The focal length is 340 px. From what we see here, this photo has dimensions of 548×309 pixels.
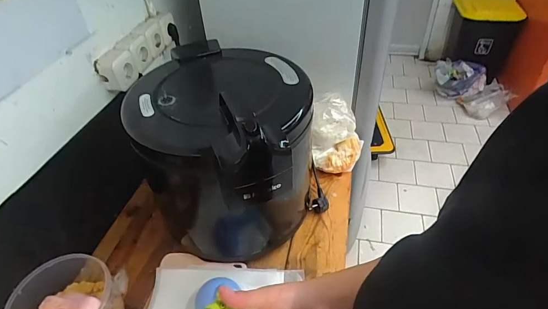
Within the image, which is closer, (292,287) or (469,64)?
(292,287)

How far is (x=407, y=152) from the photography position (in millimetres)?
1940

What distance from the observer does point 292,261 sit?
77.5 centimetres

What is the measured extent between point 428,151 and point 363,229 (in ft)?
2.228

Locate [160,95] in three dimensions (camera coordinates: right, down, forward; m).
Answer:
(-0.212, -0.111, 0.645)

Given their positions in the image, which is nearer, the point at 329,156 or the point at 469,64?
the point at 329,156

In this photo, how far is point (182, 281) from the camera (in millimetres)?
755

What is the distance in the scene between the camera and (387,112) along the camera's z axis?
2165 millimetres

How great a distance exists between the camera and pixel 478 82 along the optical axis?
219.0 cm

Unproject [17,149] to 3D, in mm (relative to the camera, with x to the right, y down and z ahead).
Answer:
(-468, -9, 630)

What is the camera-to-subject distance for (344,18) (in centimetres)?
99.5

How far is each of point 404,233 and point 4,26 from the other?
5.492 ft

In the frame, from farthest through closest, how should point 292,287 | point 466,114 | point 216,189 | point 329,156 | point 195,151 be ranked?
point 466,114 > point 329,156 > point 216,189 > point 195,151 > point 292,287

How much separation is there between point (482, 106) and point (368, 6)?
1727 millimetres

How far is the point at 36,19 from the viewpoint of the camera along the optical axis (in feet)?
2.101

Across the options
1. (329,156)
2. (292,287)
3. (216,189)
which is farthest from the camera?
(329,156)

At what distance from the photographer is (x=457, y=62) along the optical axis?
2.119 m

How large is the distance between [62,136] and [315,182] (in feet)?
1.966

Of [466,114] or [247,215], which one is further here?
[466,114]

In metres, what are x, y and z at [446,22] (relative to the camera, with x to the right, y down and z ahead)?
(1.208, -0.922, 2.361)

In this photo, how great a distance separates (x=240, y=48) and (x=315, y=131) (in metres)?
0.285

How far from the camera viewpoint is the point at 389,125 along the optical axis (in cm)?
216.1

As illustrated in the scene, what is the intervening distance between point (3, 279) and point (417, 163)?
1.826 metres
